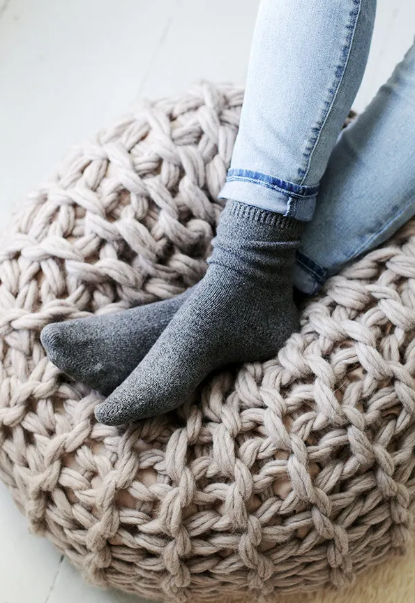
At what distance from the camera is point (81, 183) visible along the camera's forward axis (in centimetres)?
79

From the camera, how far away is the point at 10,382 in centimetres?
75

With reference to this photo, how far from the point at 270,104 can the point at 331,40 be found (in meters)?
0.09

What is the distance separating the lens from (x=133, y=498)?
713mm

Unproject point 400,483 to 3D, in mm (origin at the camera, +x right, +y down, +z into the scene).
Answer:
(189, 178, 712)

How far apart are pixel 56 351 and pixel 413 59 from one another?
47 cm

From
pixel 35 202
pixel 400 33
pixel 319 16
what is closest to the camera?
pixel 319 16

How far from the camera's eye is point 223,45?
1.09 meters

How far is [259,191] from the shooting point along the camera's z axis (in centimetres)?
71

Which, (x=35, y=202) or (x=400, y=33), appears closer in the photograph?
(x=35, y=202)

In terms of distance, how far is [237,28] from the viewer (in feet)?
3.58

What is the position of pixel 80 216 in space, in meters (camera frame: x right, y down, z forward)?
(-0.14, -0.09, 0.78)

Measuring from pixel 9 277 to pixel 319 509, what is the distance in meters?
0.40

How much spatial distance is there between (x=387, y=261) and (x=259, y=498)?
10.9 inches

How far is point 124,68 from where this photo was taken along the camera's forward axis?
1.08 m

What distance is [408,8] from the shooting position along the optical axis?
108cm

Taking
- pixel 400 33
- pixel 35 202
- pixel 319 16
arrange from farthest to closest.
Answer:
pixel 400 33
pixel 35 202
pixel 319 16

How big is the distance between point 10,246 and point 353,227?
1.22 ft

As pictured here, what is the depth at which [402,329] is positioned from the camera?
28.0 inches

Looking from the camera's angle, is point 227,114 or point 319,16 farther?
point 227,114

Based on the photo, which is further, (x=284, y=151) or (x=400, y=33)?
(x=400, y=33)

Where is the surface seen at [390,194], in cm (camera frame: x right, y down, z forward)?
(19, -11, 74)

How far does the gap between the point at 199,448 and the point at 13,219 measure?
34cm
